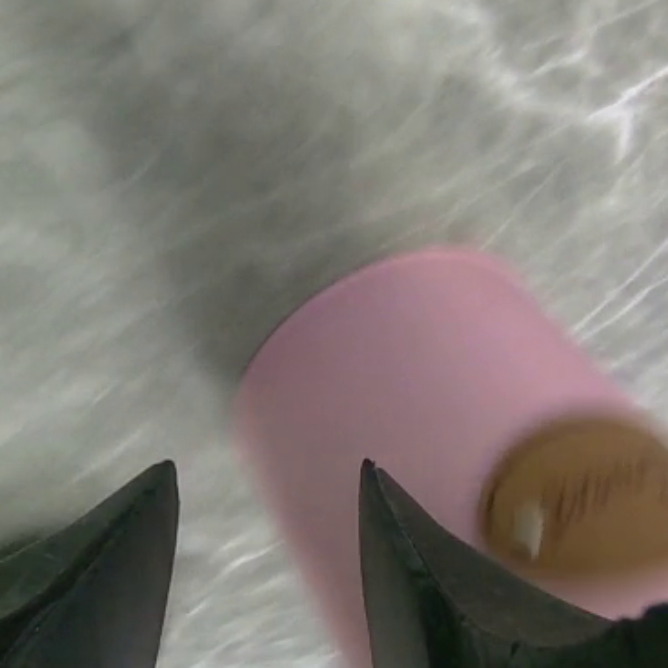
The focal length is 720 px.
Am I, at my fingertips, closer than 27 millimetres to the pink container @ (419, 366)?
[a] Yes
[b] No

b

